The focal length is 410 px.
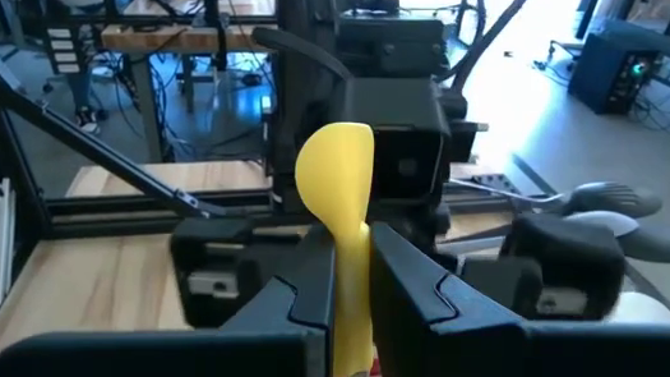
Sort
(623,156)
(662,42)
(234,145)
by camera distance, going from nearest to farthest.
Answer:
(234,145)
(623,156)
(662,42)

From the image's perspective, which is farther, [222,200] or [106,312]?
[222,200]

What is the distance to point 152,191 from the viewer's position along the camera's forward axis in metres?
0.546

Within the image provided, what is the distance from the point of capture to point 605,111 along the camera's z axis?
3.307 metres

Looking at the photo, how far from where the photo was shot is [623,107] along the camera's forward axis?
3.297 metres

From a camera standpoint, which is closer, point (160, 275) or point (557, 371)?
point (557, 371)

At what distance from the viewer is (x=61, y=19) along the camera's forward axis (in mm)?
1352

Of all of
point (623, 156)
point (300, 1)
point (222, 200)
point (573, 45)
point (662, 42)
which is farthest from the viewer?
point (573, 45)

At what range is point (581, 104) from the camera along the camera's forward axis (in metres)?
3.408

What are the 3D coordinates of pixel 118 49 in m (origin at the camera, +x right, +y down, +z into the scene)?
(-0.742, -0.476, 1.365)

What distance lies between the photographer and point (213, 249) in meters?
0.173

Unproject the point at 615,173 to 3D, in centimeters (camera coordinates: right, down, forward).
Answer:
(166.4, -9.3, 252.7)

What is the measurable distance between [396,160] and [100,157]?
46.3cm

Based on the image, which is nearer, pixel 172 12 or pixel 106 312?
pixel 106 312

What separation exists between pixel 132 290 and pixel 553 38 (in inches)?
198.61

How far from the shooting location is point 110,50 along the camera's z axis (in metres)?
1.380

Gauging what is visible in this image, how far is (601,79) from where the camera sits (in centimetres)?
327.7

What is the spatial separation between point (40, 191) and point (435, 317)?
61.3cm

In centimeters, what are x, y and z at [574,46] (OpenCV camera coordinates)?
(233.0, -138.2, 408.4)

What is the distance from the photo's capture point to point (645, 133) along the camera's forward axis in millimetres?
3006

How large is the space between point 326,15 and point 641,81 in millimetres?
3740

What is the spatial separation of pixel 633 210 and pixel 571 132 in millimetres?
2803

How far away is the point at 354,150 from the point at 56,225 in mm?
612
